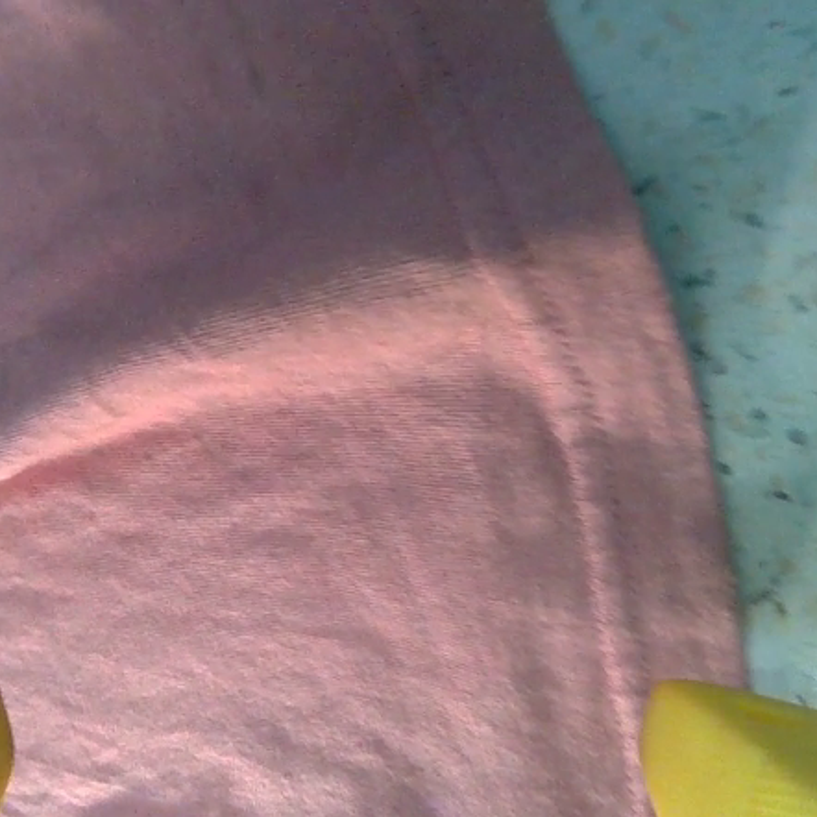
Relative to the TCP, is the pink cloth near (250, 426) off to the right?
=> no
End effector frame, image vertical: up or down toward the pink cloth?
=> up
